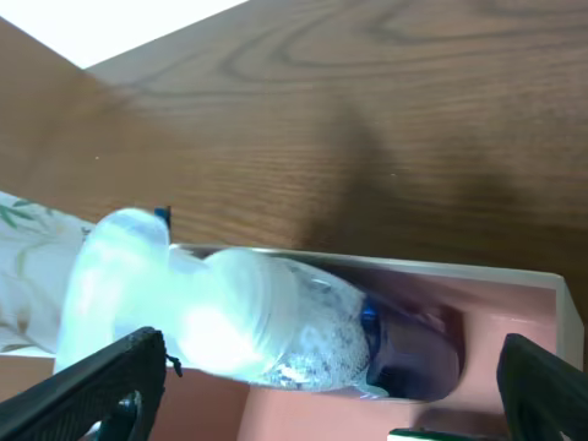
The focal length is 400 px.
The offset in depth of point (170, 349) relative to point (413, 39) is -18.3 cm.
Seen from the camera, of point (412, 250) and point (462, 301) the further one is point (412, 250).
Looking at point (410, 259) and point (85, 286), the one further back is point (410, 259).
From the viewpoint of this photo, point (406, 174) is 25.5 cm away.
